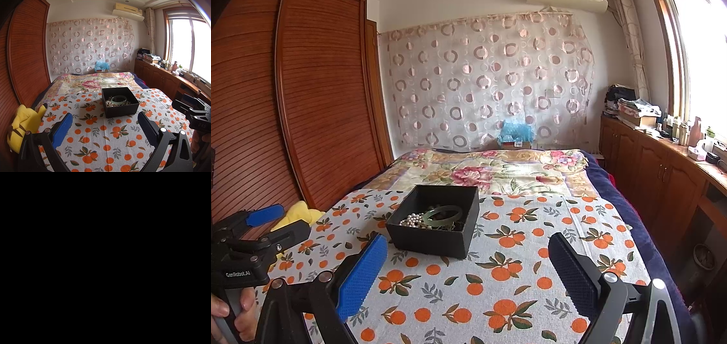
<question>Tell me how far into the scene point column 62, row 79 sits, measured from the camera. Answer in a sentence.</question>
<answer>It's roughly 1.19 m from the lens.</answer>
<question>I'd like to know which is nearer the camera: the orange-print cloth seen at column 105, row 138 or point column 157, row 51. Reply in plain English.</question>
<answer>The orange-print cloth seen at column 105, row 138, by the look of it.</answer>
<question>From the camera, how far is the curtain wall seen at column 89, row 44? Tell me briefly.</question>
<answer>Depth: 1.78 m.</answer>
<question>Can you tell me which is farther away, point column 121, row 42 or point column 115, row 82? Answer in a sentence.</question>
<answer>It would be point column 121, row 42.</answer>
<question>Where along the depth axis is point column 108, row 32, counting from the camera? Answer in a sentence.</question>
<answer>I'd estimate 1.68 m.</answer>
<question>Distance of point column 118, row 40 from the lens? Tell me briefly.</question>
<answer>Roughly 1.82 m from the viewpoint.</answer>
<question>Depth estimate for point column 109, row 35, please. Tell me briefly.</question>
<answer>Depth: 1.73 m.</answer>
